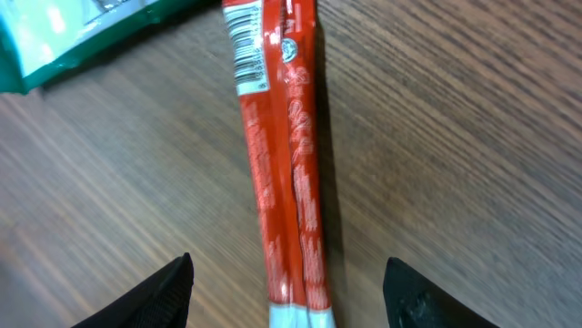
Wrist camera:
If you index the photo as a matrix with rows counted from the top, does the green pouch seen at x=55, y=37 sit in a later row than the slim red stick packet seen at x=283, y=164?
=> no
Filling the blank in 'the green pouch seen at x=55, y=37 is to the ___ of the slim red stick packet seen at x=283, y=164', which word makes it true, left or right?
=> left
If this photo were flipped horizontally, would the green pouch seen at x=55, y=37 appear on the left or right side of the gripper?
=> right
A caption banner slides in from one edge of the photo. From which edge, top or bottom, must it come to cover the green pouch seen at x=55, y=37 before the slim red stick packet seen at x=283, y=164?
=> top
